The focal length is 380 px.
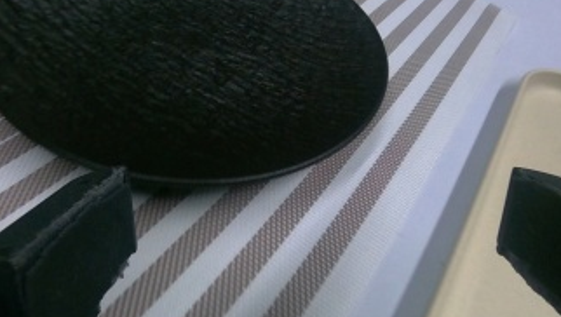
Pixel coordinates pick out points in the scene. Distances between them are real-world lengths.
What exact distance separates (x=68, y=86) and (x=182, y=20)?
0.08 metres

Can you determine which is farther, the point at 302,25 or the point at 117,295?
the point at 302,25

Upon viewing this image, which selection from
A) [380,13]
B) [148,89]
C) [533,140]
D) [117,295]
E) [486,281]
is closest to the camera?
[117,295]

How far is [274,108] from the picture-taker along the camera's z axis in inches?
7.50

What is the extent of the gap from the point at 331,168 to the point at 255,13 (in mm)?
121

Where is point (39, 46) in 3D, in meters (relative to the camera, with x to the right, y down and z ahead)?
(-0.118, -0.055, 0.183)

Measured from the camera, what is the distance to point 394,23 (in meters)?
0.28

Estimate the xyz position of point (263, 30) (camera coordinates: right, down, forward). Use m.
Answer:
(-0.010, -0.080, 0.234)

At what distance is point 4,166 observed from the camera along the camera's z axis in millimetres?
160

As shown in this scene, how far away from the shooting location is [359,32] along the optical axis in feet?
0.76

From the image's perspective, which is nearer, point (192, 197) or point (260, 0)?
point (192, 197)

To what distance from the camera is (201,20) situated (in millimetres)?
231

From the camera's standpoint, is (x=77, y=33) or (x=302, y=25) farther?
(x=302, y=25)

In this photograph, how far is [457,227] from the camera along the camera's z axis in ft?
0.58

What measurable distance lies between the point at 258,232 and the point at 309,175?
0.04 m

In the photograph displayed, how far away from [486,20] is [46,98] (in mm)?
324

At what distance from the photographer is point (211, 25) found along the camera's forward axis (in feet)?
0.75

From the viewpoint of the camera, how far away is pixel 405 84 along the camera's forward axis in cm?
24.0

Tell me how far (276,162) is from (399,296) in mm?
74

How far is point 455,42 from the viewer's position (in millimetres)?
282

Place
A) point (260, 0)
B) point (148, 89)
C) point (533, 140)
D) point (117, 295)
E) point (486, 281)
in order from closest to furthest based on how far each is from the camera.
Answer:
point (117, 295), point (486, 281), point (148, 89), point (533, 140), point (260, 0)

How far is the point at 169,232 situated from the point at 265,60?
113 millimetres

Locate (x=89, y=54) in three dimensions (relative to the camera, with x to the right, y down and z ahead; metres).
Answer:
(-0.097, -0.053, 0.192)
